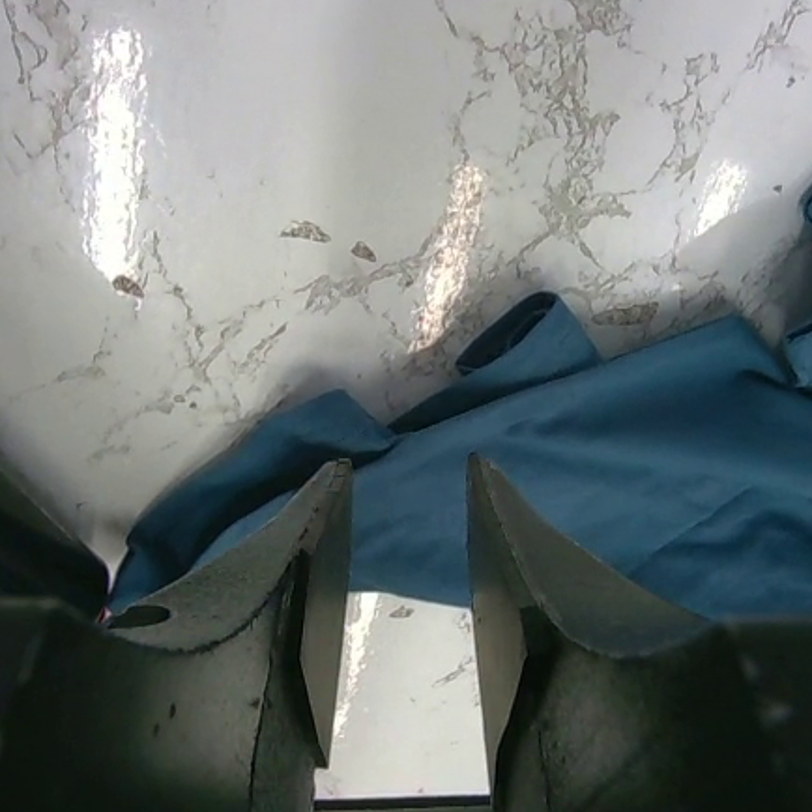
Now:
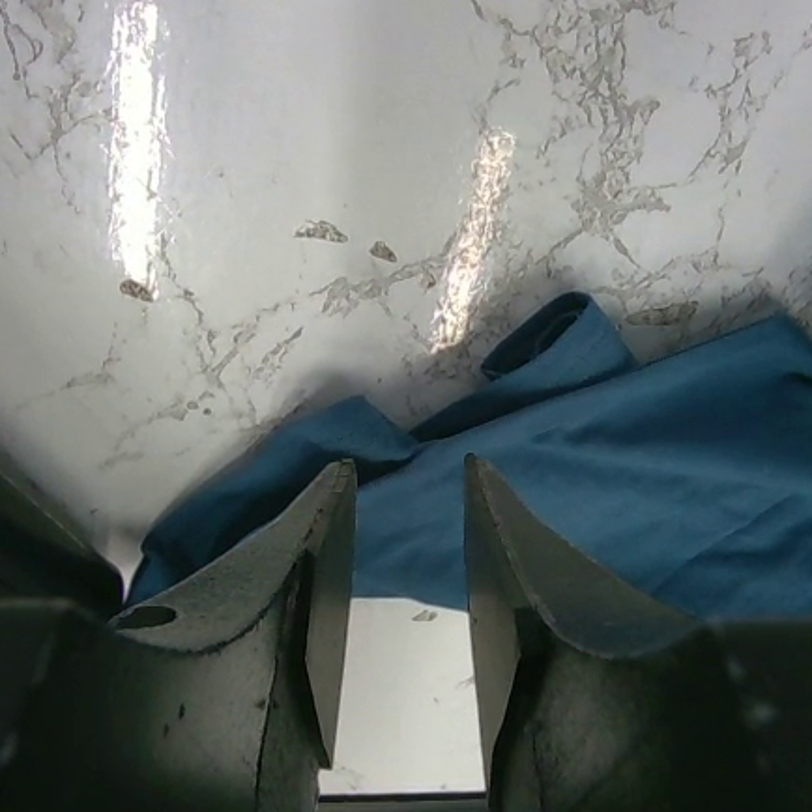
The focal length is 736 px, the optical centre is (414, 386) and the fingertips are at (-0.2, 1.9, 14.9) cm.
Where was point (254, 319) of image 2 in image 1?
[241, 315]
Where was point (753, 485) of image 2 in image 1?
[713, 477]
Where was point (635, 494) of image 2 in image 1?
[603, 486]
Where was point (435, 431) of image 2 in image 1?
[411, 423]
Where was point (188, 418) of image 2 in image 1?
[174, 411]
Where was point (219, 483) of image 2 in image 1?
[204, 476]
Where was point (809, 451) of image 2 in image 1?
[763, 442]
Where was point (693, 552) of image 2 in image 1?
[659, 544]
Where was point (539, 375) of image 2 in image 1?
[511, 369]
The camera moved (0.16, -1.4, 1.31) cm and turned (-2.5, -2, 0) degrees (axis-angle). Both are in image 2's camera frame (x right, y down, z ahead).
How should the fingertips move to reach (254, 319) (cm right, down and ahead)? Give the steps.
Match in image 1: (241, 315)
Lens distortion: small
Without the rotation = (241, 315) rotated by (2.5, 2, 0) degrees = (267, 283)
Shift in y = 283 − 319 = -36 px
Pixels from centre = 283 − 386 = -103 px
Depth = (focal length × move down − pixels from centre × move ahead) / shift = (736 × (-1.4) − (-103) × 1.31) / (-36) = (-1030.4 − (-134.93)) / (-36) = -895.47 / (-36) = 24.9 cm
Right of the camera = (x − centre x) × depth / focal length = (254 − 414) × 24.9 / 736 = -5.4 cm
Down from the camera = (y − centre y) × depth / focal length = (319 − 386) × 24.9 / 736 = -2.3 cm
From the fingertips = (right, down, depth) − fingertips = (-5.4, -2.3, 24.9) − (-0.2, 1.9, 14.9) = (-5.2, -4.2, 10.0) cm
If I closed now, would that point be between the fingertips? no
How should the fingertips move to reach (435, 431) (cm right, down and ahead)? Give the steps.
Match in image 1: (411, 423)
Lens distortion: small
Without the rotation = (411, 423) rotated by (2.5, 2, 0) degrees = (437, 391)
Shift in y = 391 − 431 = -40 px
Pixels from centre = 391 − 386 = 5 px
Depth = (focal length × move down − pixels from centre × move ahead) / shift = (736 × (-1.4) − 5 × 1.31) / (-40) = (-1030.4 − 6.55) / (-40) = -1036.95 / (-40) = 25.9 cm
Right of the camera = (x − centre x) × depth / focal length = (435 − 414) × 25.9 / 736 = 0.7 cm
Down from the camera = (y − centre y) × depth / focal length = (431 − 386) × 25.9 / 736 = 1.6 cm
From the fingertips = (right, down, depth) − fingertips = (0.7, 1.6, 25.9) − (-0.2, 1.9, 14.9) = (0.9, -0.3, 11.0) cm
If I closed now, would that point be between the fingertips? no
